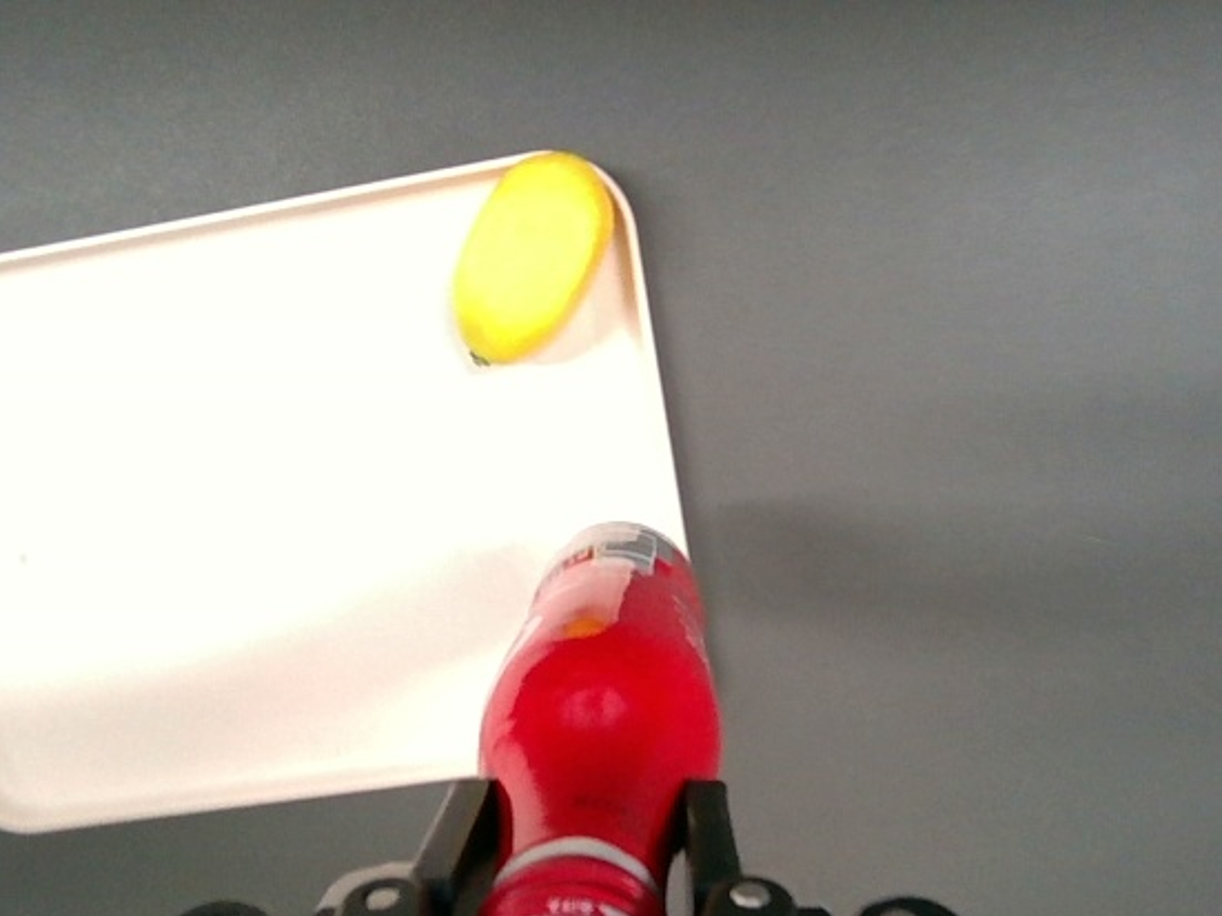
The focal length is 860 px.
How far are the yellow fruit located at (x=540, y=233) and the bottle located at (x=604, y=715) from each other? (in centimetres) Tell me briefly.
Looks like 21.6 cm.

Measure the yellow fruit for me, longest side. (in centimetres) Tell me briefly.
Looks like 8.5 cm.

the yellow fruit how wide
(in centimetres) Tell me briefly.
About 4.8 cm, judging by the image.

